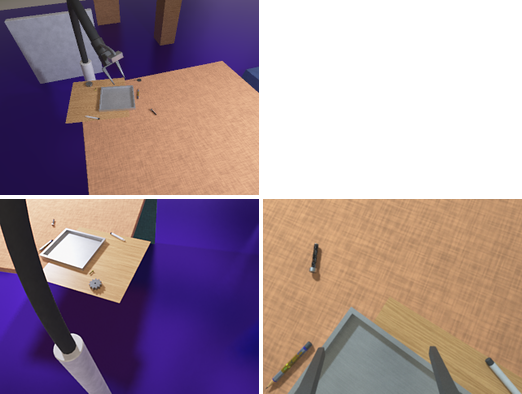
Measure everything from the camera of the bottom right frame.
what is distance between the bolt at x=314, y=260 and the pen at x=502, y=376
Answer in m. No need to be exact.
0.33 meters
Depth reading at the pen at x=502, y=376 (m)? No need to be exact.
0.33 meters
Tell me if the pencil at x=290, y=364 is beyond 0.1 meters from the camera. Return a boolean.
true
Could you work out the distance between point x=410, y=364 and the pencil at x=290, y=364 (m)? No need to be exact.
0.18 meters
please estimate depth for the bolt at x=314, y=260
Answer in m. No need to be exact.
0.36 meters
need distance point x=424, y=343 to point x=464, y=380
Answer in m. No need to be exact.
0.08 meters
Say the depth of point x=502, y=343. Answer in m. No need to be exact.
0.35 meters
